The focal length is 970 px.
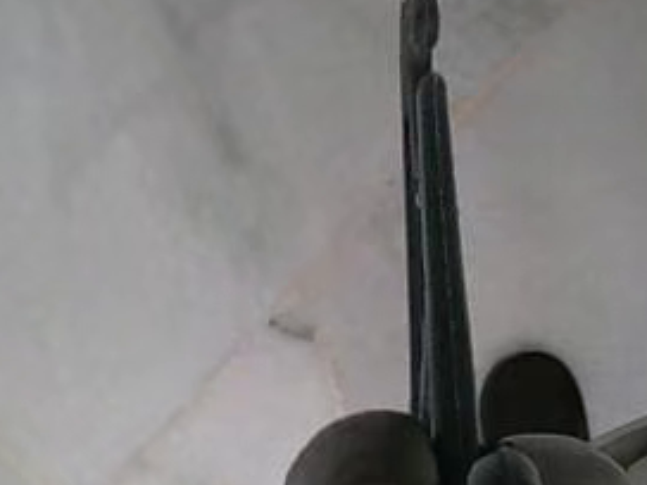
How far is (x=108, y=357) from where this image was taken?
0.665 meters

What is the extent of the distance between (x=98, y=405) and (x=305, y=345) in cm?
14.9

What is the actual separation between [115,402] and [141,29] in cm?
25.1

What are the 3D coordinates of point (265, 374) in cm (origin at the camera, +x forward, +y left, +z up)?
(65.4, 3.9, -9.1)

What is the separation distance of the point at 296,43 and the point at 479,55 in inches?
4.74

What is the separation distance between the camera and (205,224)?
662 mm

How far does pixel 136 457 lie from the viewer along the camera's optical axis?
65.9cm

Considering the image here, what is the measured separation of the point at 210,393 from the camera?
65.7cm

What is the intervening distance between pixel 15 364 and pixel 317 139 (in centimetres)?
25.8

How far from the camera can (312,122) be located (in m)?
0.656

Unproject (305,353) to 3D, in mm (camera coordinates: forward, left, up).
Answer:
(652, 12, -76)

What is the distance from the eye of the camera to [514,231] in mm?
637

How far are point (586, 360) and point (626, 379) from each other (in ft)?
0.097

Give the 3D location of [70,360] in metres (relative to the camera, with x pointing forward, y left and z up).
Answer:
(0.667, 0.173, -0.082)

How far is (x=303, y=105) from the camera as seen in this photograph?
0.657 metres

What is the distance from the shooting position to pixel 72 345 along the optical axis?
2.189 feet

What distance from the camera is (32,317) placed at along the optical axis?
67.1 centimetres

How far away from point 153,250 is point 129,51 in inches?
5.26
